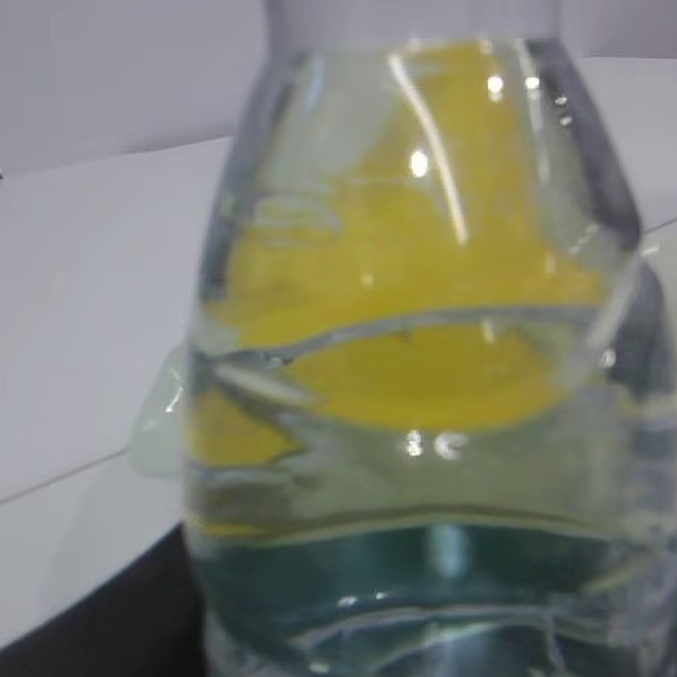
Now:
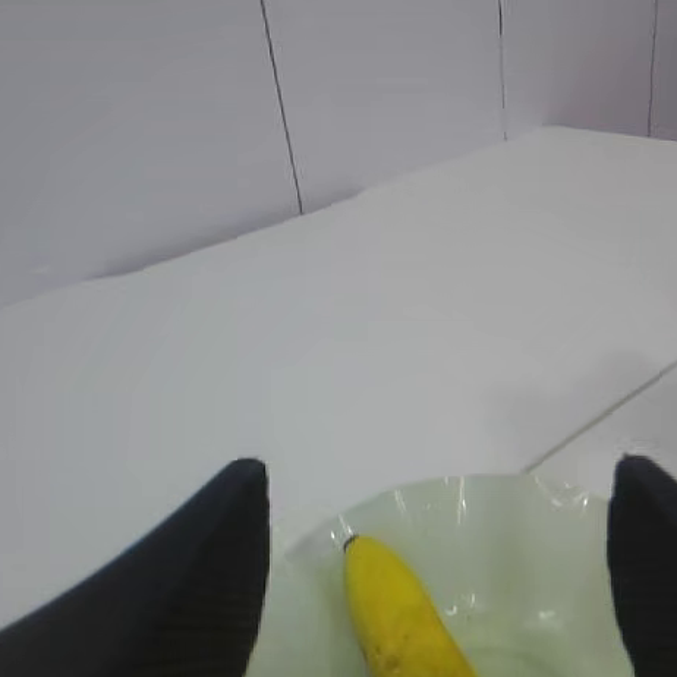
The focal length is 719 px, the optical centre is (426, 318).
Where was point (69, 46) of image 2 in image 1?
out of view
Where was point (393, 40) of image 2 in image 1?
out of view
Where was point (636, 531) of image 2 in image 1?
on the gripper
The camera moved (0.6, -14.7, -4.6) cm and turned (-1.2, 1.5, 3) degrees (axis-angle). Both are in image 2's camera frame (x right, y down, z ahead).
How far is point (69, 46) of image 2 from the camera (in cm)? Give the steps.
Match in image 1: out of view, so can't triangulate
Depth ≈ 76.3 cm
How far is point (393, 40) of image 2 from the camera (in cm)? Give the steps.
Match in image 1: out of view, so can't triangulate
Depth ≈ 100.9 cm
